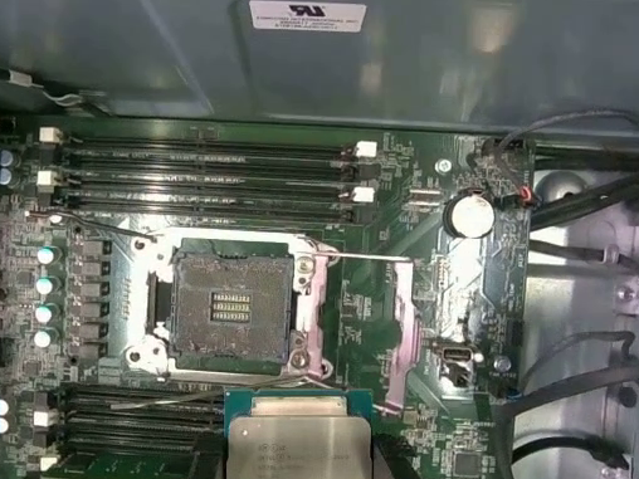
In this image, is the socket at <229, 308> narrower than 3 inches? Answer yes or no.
yes

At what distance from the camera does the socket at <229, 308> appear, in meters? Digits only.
0.247

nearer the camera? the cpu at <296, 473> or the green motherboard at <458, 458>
cpu

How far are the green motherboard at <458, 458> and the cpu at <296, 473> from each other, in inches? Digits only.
5.6

